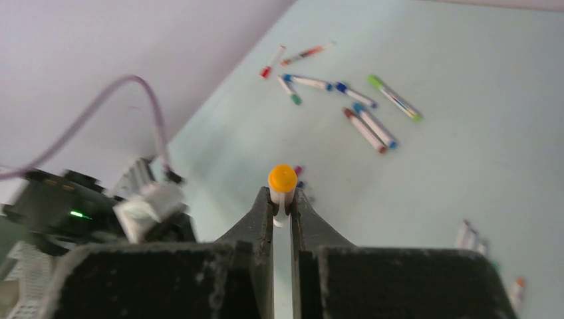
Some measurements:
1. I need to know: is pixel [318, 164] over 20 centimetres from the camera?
yes
